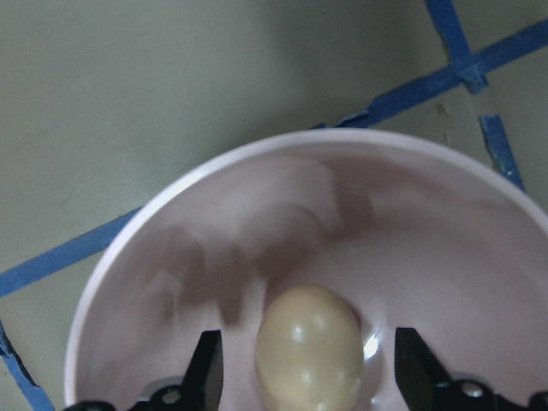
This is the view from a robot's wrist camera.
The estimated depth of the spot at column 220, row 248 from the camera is 16 centimetres.
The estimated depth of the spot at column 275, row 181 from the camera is 15 centimetres.
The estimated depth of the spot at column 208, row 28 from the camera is 16 centimetres.
